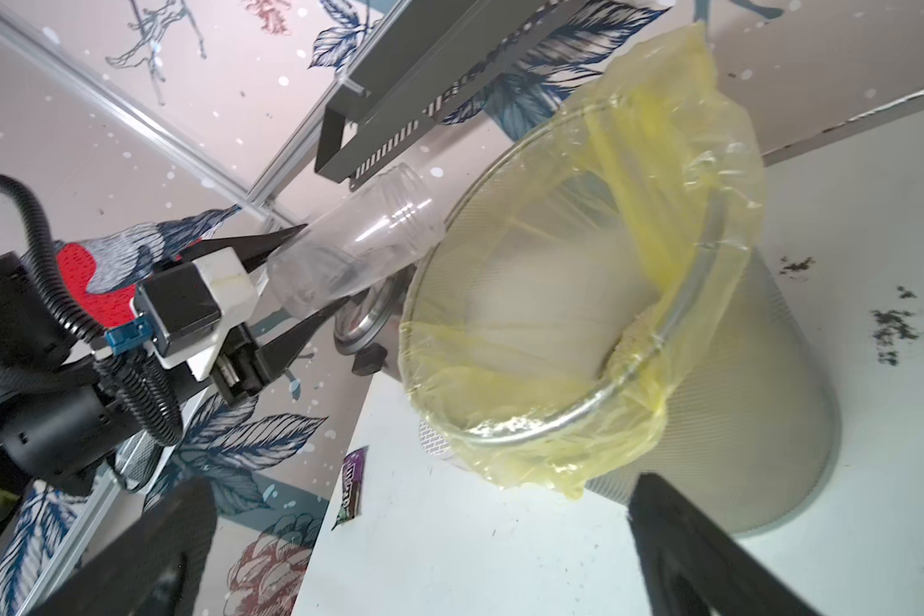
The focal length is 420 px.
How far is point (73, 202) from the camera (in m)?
0.77
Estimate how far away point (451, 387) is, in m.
0.30
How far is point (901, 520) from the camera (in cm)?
29.4
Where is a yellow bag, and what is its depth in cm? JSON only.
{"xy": [573, 286], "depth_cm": 46.4}
